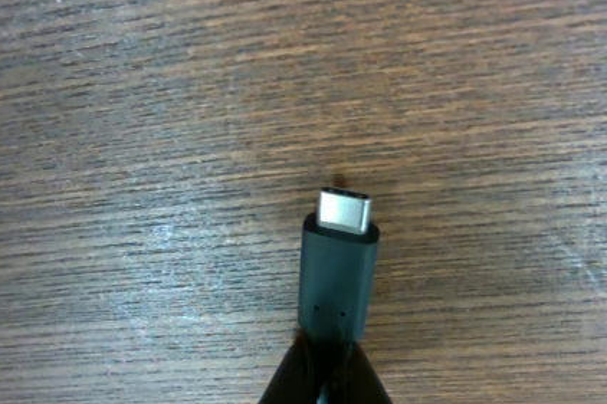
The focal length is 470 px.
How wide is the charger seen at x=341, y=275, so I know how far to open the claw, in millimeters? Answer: roughly 12 mm
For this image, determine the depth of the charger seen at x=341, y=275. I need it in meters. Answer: Looks like 0.080 m.
